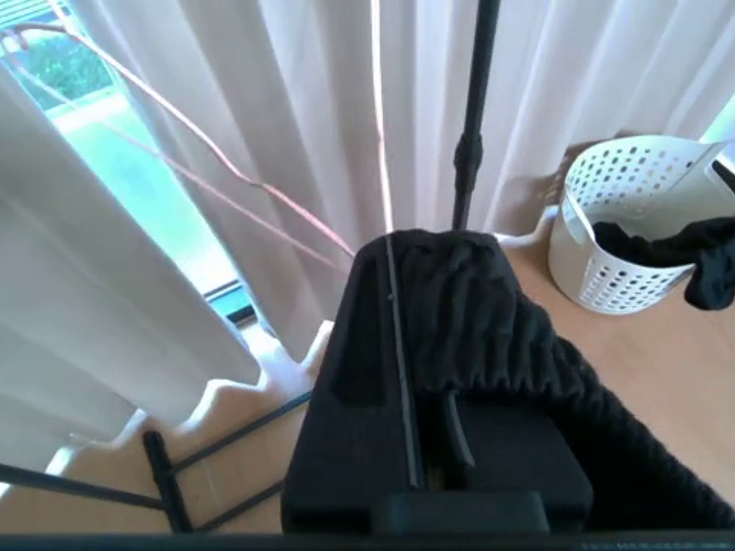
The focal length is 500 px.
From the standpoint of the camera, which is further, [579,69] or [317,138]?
[579,69]

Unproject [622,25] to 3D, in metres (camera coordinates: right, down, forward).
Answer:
(0.462, -0.454, 0.904)

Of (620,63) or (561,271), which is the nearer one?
(620,63)

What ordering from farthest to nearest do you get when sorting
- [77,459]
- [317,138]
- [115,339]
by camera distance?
[77,459], [115,339], [317,138]

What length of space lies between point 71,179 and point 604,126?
43.70 inches

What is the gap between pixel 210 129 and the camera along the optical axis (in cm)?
66.9

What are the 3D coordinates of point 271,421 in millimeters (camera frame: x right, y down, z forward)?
(-245, 373, 1278)

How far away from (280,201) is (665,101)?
0.991 m

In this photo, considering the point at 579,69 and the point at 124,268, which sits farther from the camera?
the point at 579,69

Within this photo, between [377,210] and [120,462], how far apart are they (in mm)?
918

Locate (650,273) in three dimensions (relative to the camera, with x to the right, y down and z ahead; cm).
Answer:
(61.9, -0.5, 109.7)

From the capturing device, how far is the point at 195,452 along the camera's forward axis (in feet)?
4.127

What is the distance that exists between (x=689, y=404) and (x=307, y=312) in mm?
966

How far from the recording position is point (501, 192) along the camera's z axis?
1.166 m

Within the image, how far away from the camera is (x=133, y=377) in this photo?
1028 millimetres

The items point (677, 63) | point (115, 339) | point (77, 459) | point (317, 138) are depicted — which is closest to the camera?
point (317, 138)

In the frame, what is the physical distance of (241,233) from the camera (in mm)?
828

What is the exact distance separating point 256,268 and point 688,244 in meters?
0.955

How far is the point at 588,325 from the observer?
1.345 metres

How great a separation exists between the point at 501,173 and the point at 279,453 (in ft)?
2.790

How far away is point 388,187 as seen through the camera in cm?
97.4

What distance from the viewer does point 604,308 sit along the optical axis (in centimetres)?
131.1

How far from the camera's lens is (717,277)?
1.060m
